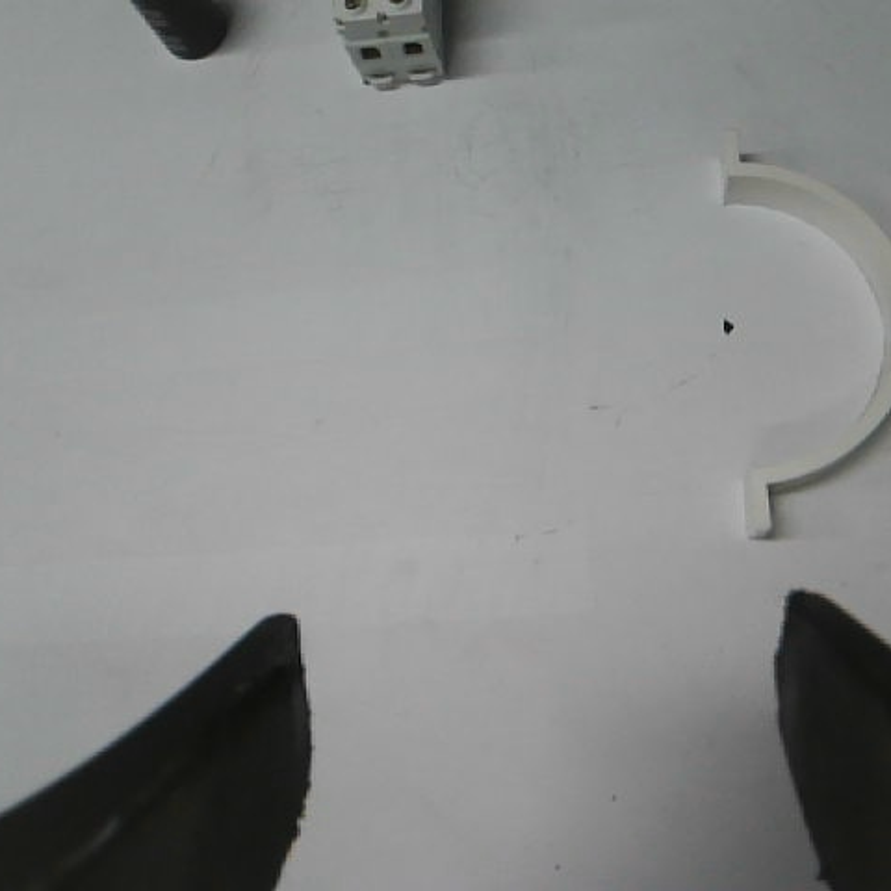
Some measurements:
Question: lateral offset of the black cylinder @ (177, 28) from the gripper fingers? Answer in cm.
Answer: Left by 15.5 centimetres

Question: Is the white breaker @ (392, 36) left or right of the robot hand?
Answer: Left

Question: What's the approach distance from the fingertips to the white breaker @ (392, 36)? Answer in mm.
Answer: Roughly 296 millimetres

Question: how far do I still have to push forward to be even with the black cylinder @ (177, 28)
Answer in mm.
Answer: Roughly 324 millimetres

